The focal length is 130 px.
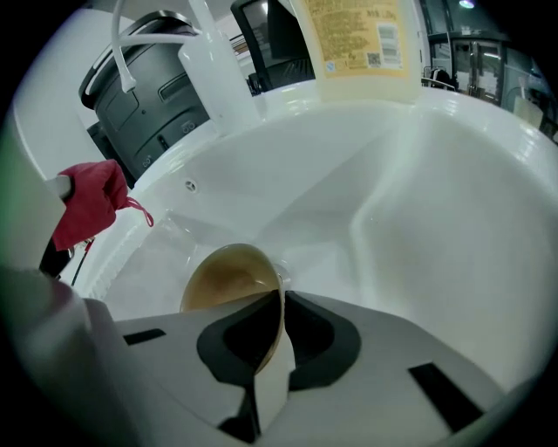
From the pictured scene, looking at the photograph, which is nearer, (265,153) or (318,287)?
(265,153)

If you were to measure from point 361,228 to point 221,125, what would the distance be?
0.208 meters

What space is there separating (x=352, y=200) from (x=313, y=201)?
45 mm

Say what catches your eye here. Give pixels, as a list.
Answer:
- bottle (357, 40)
- bowl (228, 278)

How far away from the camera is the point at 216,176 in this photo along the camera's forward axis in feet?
0.490

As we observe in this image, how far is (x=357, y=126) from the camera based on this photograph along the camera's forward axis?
88mm

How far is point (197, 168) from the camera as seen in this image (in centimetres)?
14.5

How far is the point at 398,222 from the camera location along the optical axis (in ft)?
0.361

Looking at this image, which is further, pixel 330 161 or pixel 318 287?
pixel 318 287

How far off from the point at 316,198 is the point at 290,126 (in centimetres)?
8.0

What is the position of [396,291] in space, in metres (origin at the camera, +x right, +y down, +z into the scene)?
(0.114, 0.066, 0.099)

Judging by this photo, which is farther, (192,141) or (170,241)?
(170,241)

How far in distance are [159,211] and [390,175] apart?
37.9cm

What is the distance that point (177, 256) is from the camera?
0.710 feet

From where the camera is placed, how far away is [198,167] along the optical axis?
0.144 metres

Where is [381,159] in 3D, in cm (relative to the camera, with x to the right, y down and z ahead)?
(9.5, -6.3, 10.0)

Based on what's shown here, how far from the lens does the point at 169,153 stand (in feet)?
0.713

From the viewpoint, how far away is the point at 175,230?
0.222m
